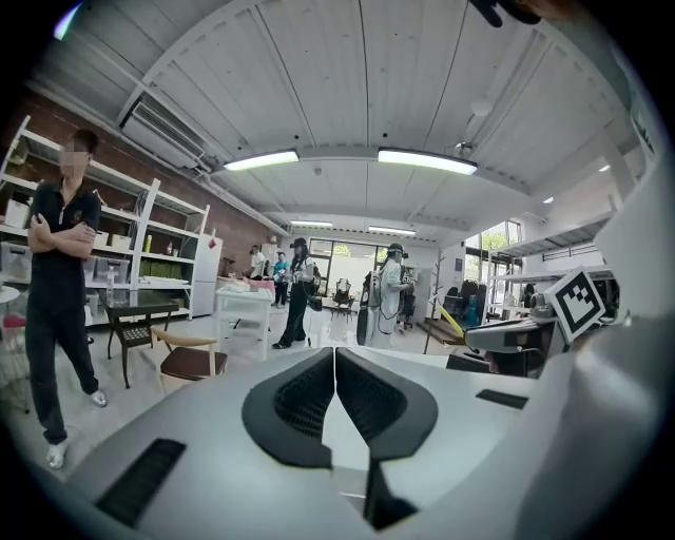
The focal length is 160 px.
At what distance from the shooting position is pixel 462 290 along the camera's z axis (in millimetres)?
4451

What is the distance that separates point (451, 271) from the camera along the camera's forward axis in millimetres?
4538

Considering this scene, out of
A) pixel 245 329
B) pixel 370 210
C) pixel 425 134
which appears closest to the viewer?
pixel 425 134

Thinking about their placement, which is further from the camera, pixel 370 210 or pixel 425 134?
pixel 370 210

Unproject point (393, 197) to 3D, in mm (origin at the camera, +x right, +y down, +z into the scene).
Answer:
(1184, -1477, 2884)

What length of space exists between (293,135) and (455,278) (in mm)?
5696

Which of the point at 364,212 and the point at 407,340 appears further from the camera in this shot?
the point at 364,212

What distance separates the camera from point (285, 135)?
1.69 metres

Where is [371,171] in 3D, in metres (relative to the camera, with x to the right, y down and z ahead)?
(0.597, -1.608, 2.257)

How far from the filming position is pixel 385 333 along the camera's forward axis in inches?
65.64

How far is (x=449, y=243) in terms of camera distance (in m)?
4.16

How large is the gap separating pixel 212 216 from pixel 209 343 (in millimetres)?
3343

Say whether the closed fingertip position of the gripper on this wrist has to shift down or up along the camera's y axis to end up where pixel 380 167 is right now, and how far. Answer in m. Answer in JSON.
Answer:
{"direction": "up", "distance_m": 1.655}

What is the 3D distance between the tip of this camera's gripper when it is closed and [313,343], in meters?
2.59

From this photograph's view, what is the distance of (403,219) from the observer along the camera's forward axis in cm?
339.7

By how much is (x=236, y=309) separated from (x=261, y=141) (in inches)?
90.36

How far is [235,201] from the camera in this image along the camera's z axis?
304.3 cm

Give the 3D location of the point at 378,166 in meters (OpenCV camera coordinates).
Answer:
(0.663, -1.607, 2.107)

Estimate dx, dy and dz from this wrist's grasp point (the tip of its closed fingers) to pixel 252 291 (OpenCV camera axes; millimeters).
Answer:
(-942, 173, 1585)

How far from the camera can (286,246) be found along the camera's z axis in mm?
4868

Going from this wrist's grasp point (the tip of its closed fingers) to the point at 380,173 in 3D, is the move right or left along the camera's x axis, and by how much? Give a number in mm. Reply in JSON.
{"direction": "right", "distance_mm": 730}

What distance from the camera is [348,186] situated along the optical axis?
9.079 ft

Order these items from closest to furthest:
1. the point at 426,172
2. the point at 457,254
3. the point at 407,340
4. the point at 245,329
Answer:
1. the point at 426,172
2. the point at 245,329
3. the point at 407,340
4. the point at 457,254

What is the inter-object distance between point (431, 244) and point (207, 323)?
6045 millimetres

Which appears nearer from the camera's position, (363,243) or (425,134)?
(425,134)

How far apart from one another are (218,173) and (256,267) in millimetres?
2048

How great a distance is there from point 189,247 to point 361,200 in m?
3.44
